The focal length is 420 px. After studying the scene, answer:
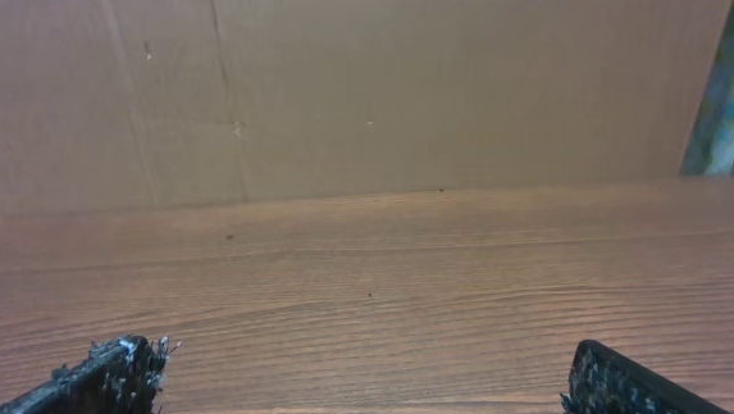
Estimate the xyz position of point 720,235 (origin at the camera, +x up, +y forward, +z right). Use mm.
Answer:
(-33, 470, 407)

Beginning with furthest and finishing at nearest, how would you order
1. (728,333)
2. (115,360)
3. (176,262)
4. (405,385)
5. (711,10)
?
(711,10) > (176,262) > (728,333) > (405,385) > (115,360)

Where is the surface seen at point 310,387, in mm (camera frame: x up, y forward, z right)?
(-138, 317, -43)

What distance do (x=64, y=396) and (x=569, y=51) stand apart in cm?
63.5

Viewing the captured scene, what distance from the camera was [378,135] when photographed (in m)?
0.602

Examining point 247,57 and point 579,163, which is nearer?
point 247,57

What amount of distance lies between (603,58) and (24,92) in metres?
0.802

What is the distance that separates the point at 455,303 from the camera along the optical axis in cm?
39.4

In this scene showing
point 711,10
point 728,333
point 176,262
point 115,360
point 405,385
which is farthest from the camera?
point 711,10

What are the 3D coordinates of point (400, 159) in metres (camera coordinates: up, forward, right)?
(0.070, 0.617, 0.050)

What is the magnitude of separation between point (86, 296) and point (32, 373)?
0.106m

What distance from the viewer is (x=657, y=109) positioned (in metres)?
0.588

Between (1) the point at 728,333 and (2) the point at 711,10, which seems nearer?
(1) the point at 728,333

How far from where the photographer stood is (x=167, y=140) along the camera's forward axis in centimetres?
60.5

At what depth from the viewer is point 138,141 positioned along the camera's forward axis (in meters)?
0.605

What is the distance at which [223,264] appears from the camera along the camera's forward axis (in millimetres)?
483

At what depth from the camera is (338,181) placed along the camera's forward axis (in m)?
0.630

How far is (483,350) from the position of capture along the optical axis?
0.339 metres

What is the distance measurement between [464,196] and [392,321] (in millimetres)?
285

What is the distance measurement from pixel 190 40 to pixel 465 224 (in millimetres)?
437

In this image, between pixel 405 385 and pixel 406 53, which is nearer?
pixel 405 385

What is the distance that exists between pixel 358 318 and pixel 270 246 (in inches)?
6.97

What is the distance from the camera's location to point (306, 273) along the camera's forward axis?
1.493 ft
